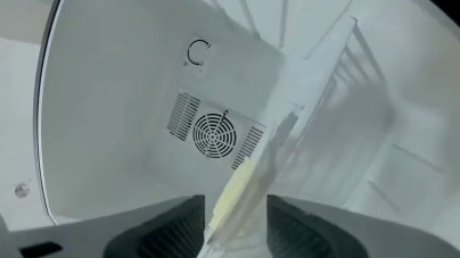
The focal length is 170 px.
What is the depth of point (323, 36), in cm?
13.6
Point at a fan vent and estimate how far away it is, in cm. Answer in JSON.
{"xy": [186, 103], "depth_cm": 30.7}
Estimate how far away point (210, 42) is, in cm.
27.9
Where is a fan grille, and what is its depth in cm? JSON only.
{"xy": [214, 134], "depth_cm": 29.7}
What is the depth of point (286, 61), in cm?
25.1
